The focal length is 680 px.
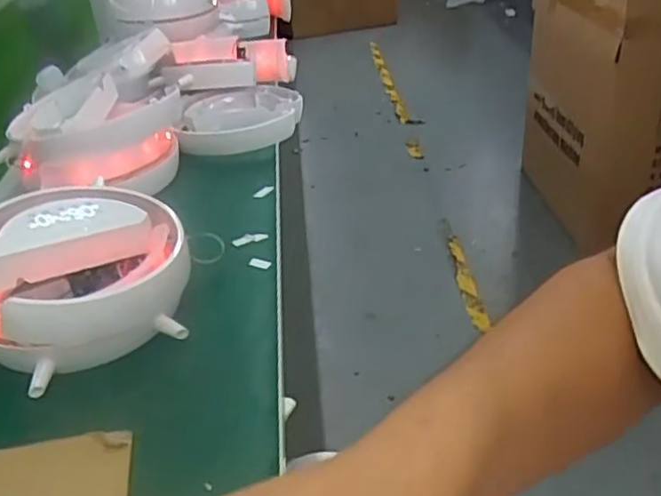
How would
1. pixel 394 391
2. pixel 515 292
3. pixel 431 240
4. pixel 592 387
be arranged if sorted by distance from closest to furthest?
pixel 592 387 → pixel 394 391 → pixel 515 292 → pixel 431 240

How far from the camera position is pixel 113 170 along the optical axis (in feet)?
2.12

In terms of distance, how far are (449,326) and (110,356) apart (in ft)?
3.87

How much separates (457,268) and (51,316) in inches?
55.01

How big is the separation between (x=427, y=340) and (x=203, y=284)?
1074mm

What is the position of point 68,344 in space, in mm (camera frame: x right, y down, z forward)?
(-169, 62, 438)

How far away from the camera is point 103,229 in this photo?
469 mm

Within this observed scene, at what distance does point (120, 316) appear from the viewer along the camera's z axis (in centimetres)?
44.4

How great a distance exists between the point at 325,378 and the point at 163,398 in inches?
39.91

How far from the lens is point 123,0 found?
947 millimetres

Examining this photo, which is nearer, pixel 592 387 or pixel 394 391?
pixel 592 387

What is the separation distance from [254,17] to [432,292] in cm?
82.8

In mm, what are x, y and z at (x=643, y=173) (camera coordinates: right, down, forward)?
(760, -180, 1673)

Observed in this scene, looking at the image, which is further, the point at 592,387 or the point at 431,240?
the point at 431,240

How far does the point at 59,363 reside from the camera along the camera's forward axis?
0.44 metres

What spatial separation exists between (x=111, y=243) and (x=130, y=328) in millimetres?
64

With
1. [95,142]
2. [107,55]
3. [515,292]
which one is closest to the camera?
[95,142]

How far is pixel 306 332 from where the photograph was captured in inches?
60.28

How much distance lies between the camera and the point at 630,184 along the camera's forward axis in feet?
5.53

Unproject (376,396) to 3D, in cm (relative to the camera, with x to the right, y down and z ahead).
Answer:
(9.2, 30.0, 138.5)

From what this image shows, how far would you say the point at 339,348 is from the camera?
1.50m

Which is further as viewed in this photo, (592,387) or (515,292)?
(515,292)

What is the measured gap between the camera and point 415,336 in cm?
153.9
